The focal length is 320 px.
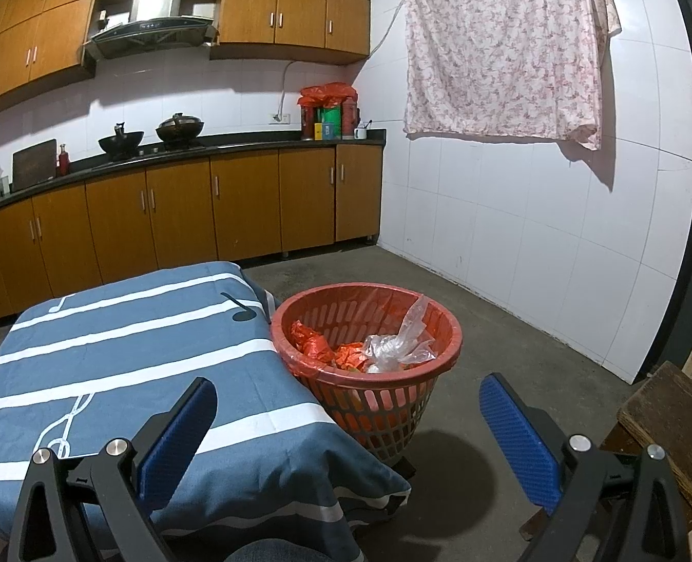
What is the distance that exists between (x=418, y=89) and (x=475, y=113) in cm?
45.5

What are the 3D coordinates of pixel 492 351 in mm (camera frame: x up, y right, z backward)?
(-284, 589, -1162)

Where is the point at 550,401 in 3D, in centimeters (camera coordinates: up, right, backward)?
(-41.3, 70.8, -87.3)

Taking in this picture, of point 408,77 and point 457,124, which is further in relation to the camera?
point 408,77

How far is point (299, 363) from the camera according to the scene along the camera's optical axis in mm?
358

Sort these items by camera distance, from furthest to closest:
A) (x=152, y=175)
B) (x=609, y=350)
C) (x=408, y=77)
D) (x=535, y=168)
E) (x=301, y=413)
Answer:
(x=408, y=77) > (x=152, y=175) > (x=535, y=168) > (x=609, y=350) > (x=301, y=413)

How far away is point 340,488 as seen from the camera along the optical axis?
1.027ft

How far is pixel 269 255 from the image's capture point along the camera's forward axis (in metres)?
2.040

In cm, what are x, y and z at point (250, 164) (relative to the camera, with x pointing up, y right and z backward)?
(66.8, -54.5, -167.5)

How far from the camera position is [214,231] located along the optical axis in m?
1.711

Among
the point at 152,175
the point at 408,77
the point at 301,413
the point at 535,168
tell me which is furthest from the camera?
the point at 408,77

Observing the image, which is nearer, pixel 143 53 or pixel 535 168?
pixel 535 168

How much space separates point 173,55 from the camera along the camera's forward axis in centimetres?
154.6

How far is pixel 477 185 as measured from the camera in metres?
1.461

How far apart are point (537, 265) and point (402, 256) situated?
3.332 feet

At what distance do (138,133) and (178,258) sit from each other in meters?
0.815

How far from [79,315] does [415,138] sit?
1870 mm

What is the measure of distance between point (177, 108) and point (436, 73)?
1.698m

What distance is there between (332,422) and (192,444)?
0.236 m

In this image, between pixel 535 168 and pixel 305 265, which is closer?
pixel 535 168

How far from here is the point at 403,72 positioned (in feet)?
5.534

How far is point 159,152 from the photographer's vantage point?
151.3 cm

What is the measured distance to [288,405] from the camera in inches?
11.89
